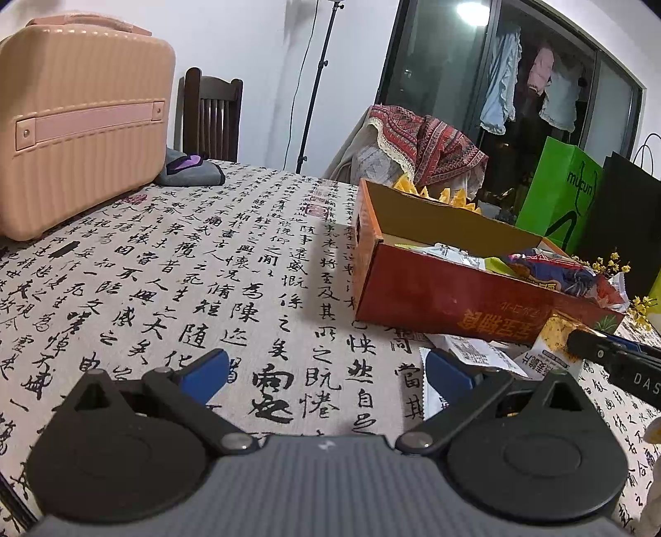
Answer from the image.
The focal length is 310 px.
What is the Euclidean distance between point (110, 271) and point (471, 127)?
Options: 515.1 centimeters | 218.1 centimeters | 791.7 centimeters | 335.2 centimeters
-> 218.1 centimeters
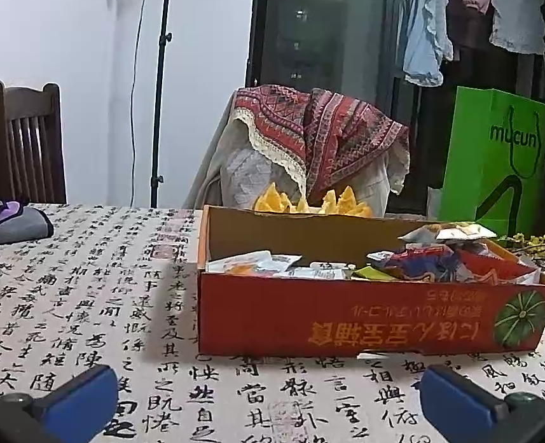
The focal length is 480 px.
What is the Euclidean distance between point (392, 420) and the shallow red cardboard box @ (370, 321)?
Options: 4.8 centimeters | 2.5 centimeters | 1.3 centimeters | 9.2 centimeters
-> 9.2 centimeters
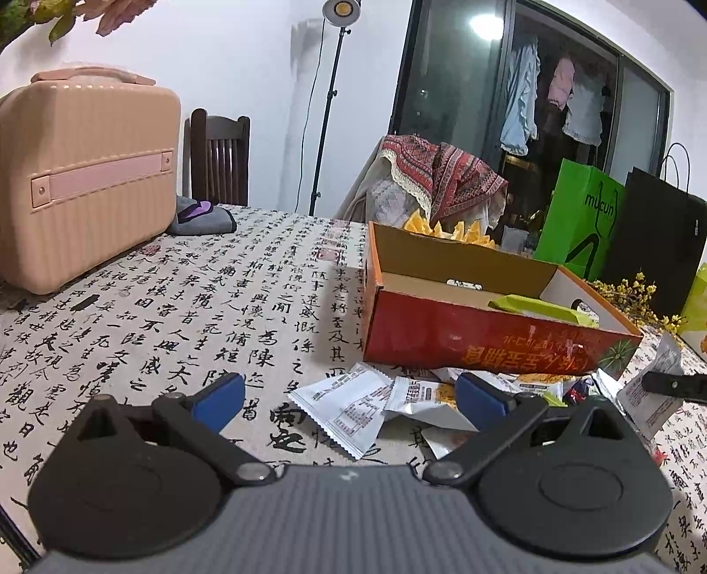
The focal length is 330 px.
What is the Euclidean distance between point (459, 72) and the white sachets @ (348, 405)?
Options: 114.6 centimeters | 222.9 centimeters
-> 222.9 centimeters
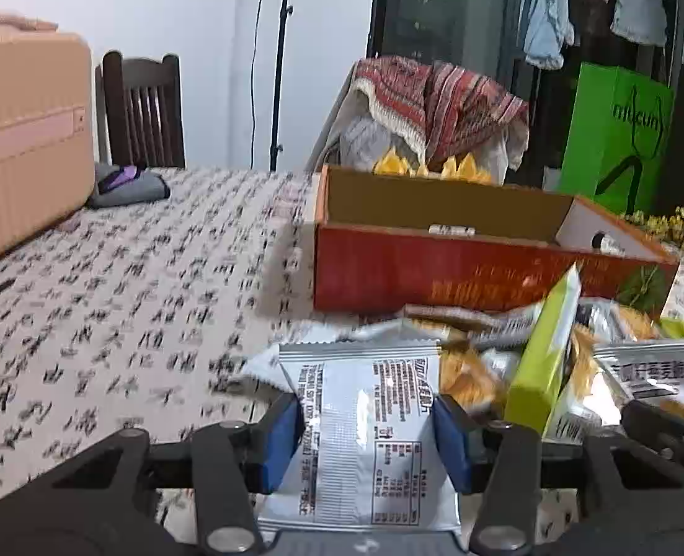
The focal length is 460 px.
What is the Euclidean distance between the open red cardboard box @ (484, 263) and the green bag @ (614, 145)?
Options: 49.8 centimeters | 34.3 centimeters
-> 49.8 centimeters
